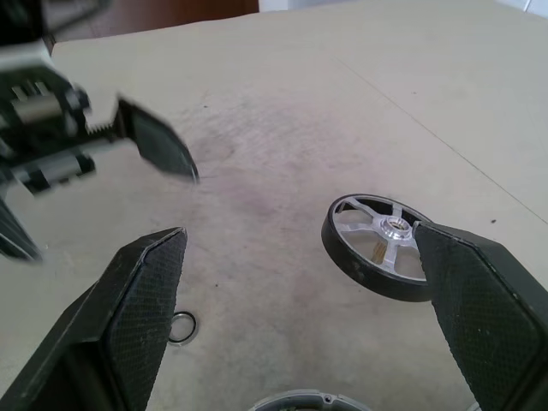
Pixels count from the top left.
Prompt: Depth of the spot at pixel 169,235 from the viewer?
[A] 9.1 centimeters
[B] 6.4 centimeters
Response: [A]

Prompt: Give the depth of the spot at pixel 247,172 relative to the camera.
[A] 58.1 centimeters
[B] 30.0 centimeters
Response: [B]

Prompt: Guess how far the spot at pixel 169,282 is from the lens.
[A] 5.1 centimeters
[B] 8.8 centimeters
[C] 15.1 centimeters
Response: [B]

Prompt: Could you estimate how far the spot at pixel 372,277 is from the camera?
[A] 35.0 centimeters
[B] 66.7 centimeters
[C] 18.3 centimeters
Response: [C]

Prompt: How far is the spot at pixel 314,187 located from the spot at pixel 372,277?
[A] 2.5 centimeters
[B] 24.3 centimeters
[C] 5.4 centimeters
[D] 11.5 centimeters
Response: [D]

